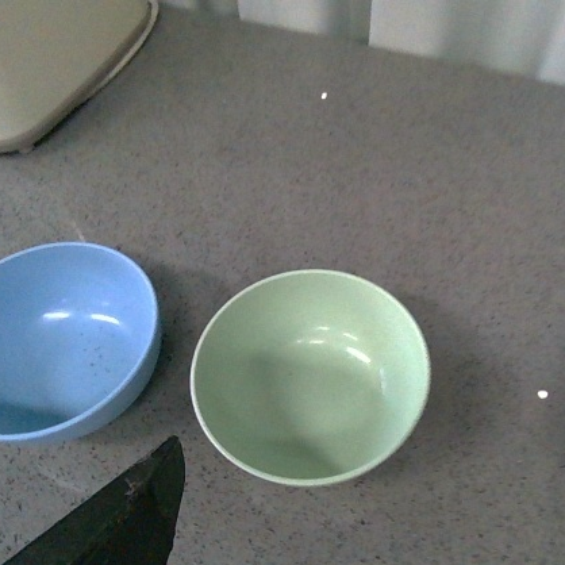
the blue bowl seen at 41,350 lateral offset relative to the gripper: left by 214 mm
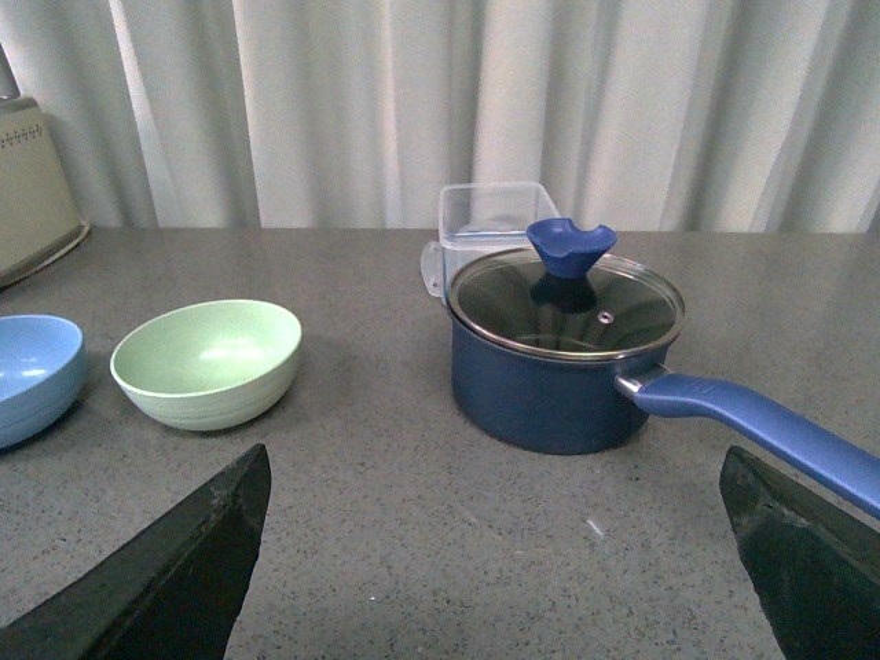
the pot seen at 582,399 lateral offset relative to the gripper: right by 81 mm
